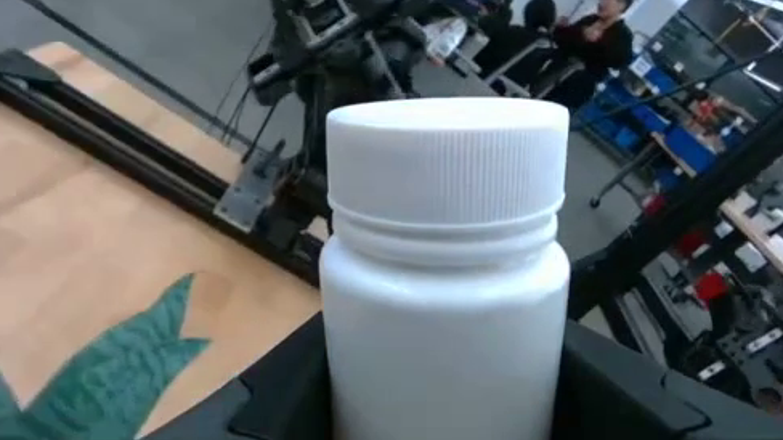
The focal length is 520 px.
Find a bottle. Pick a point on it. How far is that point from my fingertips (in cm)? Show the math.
Where the fingertips would meet: pixel (427, 324), depth ~ 11.0 cm
Bottle: pixel (445, 260), depth ~ 7.0 cm
Ahead = object depth - fingertip depth = 7.0 - 11.0 = -4.0 cm
Right of the fingertips ~ -0.1 cm
Down from the fingertips ~ -1.5 cm
Straight-line distance = sqrt(ahead**2 + right**2 + down**2) = sqrt((-4.0)**2 + (-0.1)**2 + (-1.5)**2) = 4.3 cm
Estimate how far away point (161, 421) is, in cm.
44.3
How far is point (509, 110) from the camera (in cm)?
7.7
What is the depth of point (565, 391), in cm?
8.4
